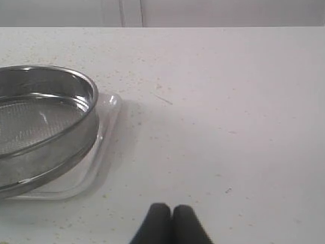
The lateral correction needed for the sieve @ 8,129 is to the left.
In the gripper's forward direction, the gap from the tips to the sieve @ 8,129 measures 0.32 m.
